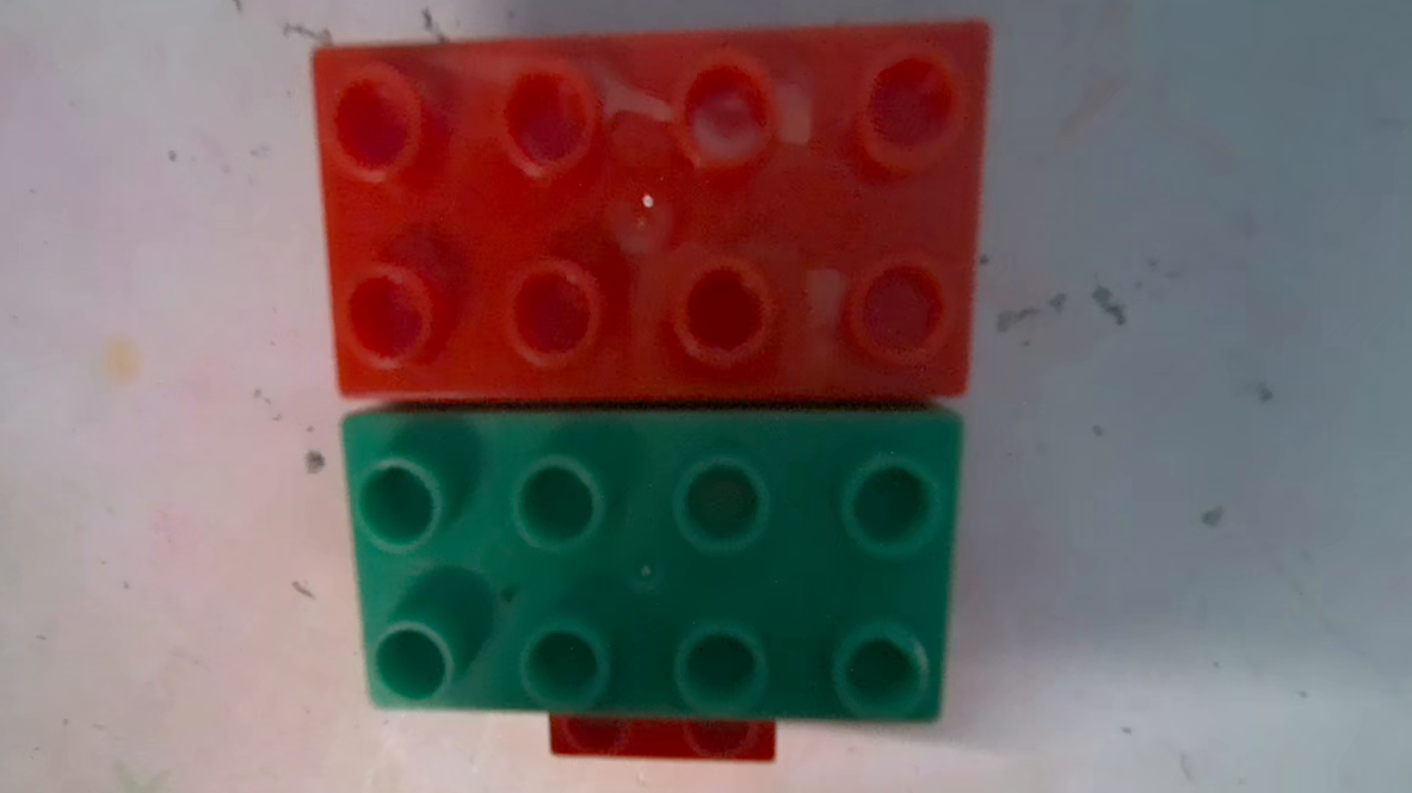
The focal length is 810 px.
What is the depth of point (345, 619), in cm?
13.3
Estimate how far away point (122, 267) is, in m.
0.122
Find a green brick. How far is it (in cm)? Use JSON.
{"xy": [599, 562], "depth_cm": 8.1}
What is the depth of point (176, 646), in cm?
13.6
